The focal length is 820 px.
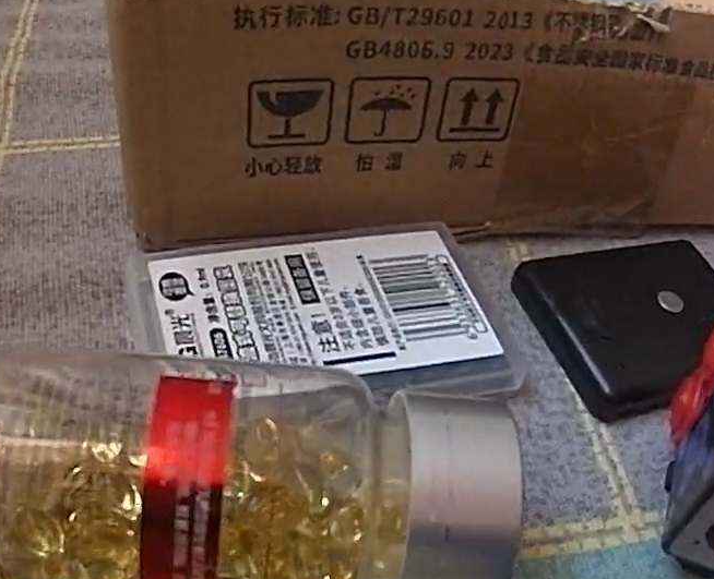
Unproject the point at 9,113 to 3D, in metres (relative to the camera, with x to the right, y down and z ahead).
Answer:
(-0.116, -0.063, 0.257)

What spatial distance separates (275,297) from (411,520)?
0.08 metres

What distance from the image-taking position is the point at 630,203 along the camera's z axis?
23.8 cm

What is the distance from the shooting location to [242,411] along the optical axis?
12.8cm

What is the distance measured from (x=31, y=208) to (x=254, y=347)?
0.292 feet

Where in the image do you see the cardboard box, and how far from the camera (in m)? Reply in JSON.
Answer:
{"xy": [451, 121], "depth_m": 0.204}

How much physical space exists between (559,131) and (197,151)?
9.6 centimetres

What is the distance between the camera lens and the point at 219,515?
12.0cm

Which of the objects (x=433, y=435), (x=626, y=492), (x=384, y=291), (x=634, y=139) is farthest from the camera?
(x=634, y=139)

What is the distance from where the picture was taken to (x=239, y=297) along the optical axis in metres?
0.19

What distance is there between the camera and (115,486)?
118mm

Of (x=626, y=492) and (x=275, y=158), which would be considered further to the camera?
(x=275, y=158)

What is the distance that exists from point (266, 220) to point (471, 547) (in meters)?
0.11

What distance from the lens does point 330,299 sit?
0.640ft

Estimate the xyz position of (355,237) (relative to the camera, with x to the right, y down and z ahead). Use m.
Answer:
(0.000, -0.014, 0.214)

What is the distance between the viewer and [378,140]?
0.20 meters

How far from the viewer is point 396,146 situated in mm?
206

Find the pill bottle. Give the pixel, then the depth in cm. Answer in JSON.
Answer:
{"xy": [231, 499], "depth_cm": 12.1}

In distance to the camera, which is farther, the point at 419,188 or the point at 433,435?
the point at 419,188
